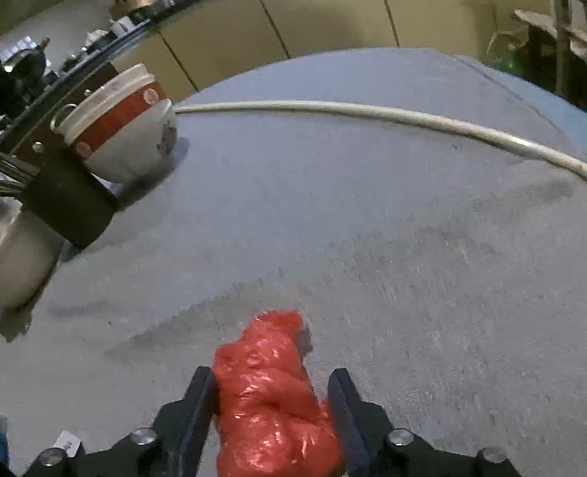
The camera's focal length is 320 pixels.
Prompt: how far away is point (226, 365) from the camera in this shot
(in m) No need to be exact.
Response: 0.12 m, roughly.

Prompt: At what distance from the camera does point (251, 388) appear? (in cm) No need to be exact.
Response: 11 cm or so.

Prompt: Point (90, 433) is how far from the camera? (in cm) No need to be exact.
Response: Somewhere near 16 cm.

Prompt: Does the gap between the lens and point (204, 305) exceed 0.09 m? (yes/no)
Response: Yes

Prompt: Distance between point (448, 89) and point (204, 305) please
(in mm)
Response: Looks like 274 mm.

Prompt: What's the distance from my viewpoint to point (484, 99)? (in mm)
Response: It's roughly 227 mm from the lens.

